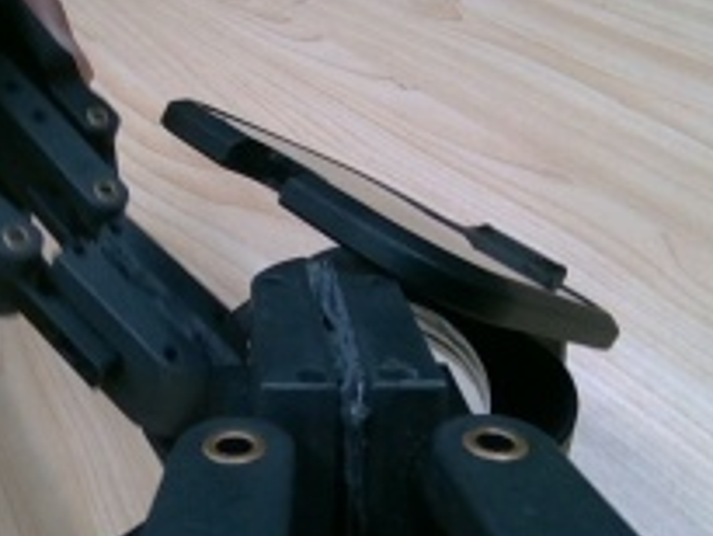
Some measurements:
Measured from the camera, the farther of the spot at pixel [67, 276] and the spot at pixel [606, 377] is the spot at pixel [606, 377].
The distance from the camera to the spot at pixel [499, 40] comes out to 40.7 cm.
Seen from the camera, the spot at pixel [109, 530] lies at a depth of 22.9 cm.
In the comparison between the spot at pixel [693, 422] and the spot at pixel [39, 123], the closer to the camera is the spot at pixel [39, 123].
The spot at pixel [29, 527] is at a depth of 23.1 cm.
